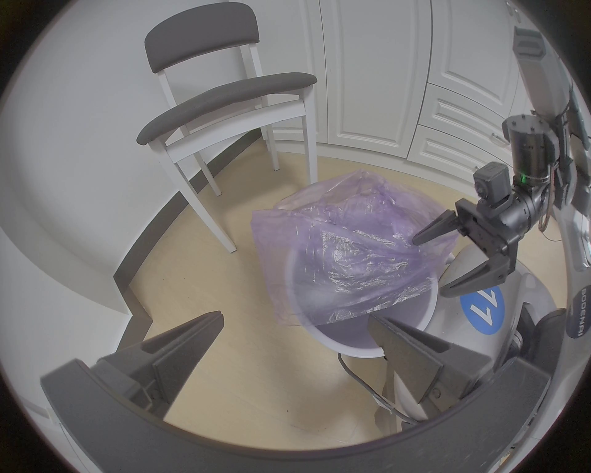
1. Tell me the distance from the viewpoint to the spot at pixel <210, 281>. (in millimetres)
491
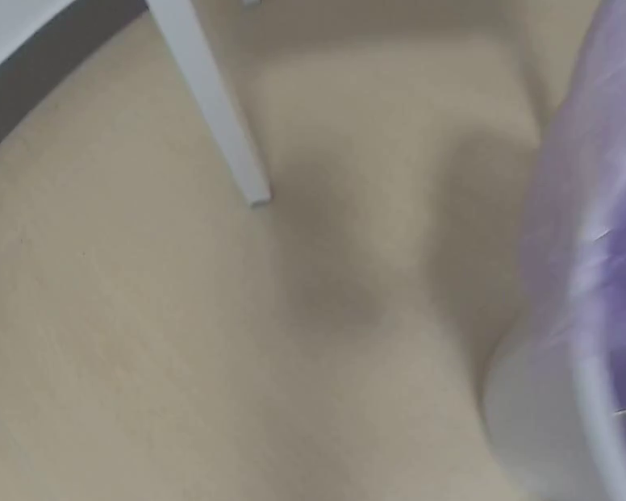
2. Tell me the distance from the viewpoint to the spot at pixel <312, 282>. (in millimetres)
408
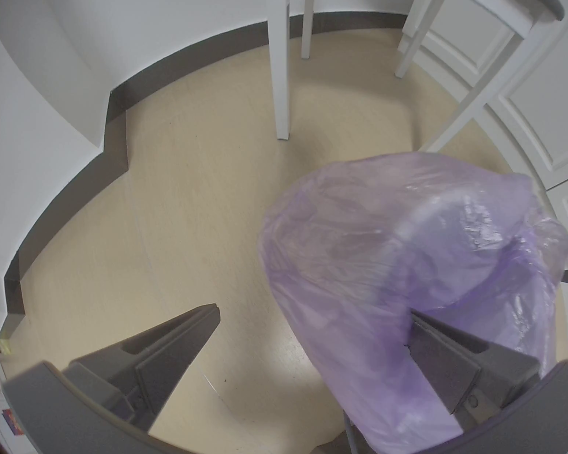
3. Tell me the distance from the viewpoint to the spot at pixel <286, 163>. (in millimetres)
390
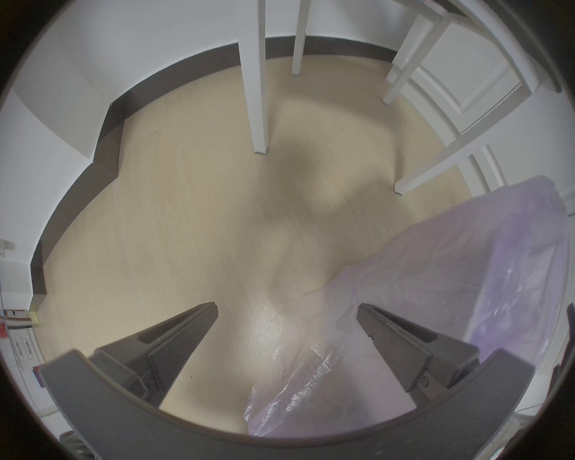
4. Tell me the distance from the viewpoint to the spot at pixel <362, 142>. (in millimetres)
324
